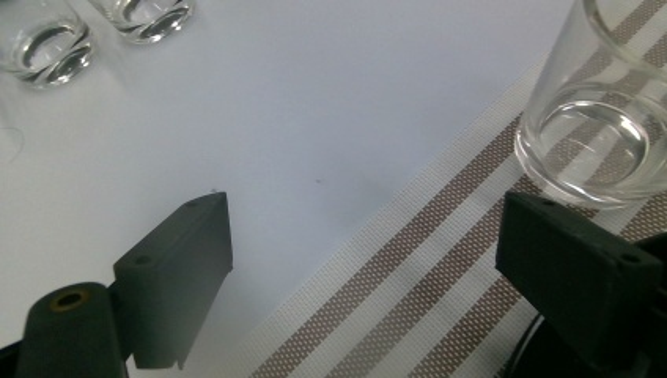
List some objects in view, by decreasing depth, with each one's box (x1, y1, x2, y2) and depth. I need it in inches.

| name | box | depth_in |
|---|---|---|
| clear drinking glass | [0, 0, 93, 88] | 10.6 |
| clear drinking glass | [516, 0, 667, 208] | 6.7 |
| striped woven placemat | [208, 0, 667, 378] | 6.1 |

